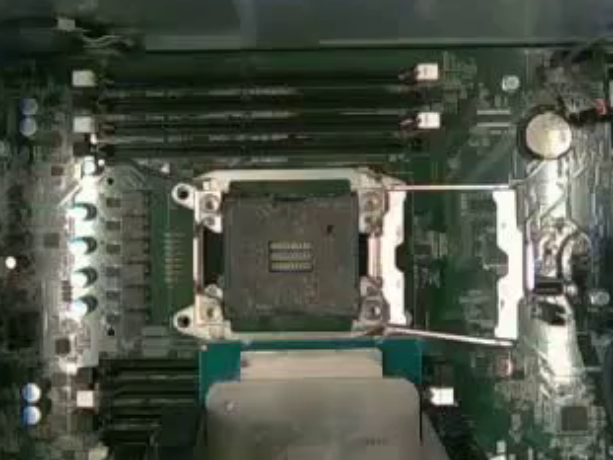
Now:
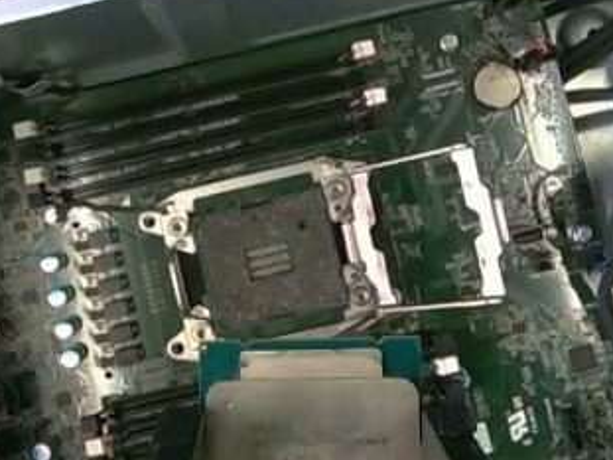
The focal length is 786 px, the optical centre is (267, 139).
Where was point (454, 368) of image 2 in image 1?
[448, 400]
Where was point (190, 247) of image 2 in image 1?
[217, 227]
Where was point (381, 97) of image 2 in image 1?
[434, 122]
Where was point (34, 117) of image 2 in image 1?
[94, 68]
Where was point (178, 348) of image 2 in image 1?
[184, 321]
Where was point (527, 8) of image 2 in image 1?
[593, 67]
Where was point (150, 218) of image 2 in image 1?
[185, 190]
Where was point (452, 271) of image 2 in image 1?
[465, 305]
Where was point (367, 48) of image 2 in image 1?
[431, 71]
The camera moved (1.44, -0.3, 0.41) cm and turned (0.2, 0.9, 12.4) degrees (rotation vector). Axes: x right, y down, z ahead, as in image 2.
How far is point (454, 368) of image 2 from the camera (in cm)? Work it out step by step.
Match in image 1: (448, 400)
Lens distortion: small
Without the rotation = (448, 400) rotated by (-0.2, -0.9, -12.4) degrees = (487, 358)
Disparity in x = 487 - 454 = 33 px
Pixels from centre = 487 - 267 = 220 px
Depth = (focal length × move right - pixels from centre × move ahead) / disparity = (786 × 1.44 - 220 × 0.41) / 33 = (1131.84 - 90.2) / 33 = 1041.64 / 33 = 31.6 cm
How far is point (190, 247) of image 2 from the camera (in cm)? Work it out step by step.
Match in image 1: (217, 227)
Lens distortion: small
Without the rotation = (217, 227) rotated by (-0.2, -0.9, -12.4) degrees = (225, 240)
Disparity in x = 225 - 190 = 35 px
Pixels from centre = 225 - 267 = -42 px
Depth = (focal length × move right - pixels from centre × move ahead) / disparity = (786 × 1.44 - (-42) × 0.41) / 35 = (1131.84 - (-17.22)) / 35 = 1149.06 / 35 = 32.8 cm
